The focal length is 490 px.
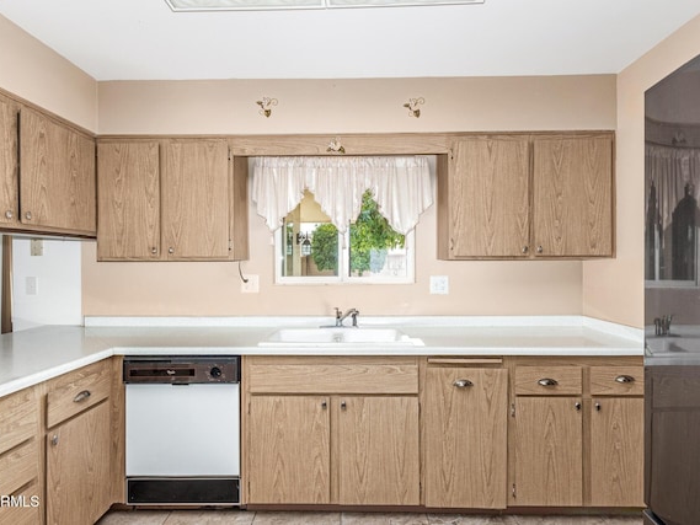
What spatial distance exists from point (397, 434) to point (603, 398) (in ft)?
3.32

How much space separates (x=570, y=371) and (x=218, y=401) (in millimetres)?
1731

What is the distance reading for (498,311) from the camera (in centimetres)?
307

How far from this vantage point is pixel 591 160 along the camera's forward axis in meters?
2.76

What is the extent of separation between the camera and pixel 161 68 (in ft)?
8.84

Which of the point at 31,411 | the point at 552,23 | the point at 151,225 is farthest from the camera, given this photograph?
the point at 151,225

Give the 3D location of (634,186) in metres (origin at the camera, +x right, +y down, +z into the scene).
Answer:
(1.48, -0.40, 2.58)

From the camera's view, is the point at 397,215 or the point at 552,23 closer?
the point at 552,23

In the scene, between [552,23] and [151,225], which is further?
[151,225]

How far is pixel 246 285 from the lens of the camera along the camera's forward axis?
3.09 meters

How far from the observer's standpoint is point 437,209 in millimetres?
3054

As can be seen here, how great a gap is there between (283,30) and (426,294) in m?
1.70

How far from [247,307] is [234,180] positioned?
80 cm

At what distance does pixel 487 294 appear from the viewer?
10.1 feet

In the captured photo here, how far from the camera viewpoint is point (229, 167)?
2806 mm

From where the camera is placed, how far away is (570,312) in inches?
121

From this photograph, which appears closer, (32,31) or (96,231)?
(32,31)

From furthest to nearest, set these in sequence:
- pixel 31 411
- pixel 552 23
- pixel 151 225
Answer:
pixel 151 225, pixel 552 23, pixel 31 411

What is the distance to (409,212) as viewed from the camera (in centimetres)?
303

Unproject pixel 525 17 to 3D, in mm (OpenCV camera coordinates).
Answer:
(767, -1068, 2157)

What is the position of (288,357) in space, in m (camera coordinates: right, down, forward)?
(-0.31, 0.47, 2.45)

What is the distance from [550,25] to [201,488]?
9.07 ft

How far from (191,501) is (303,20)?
7.72 ft
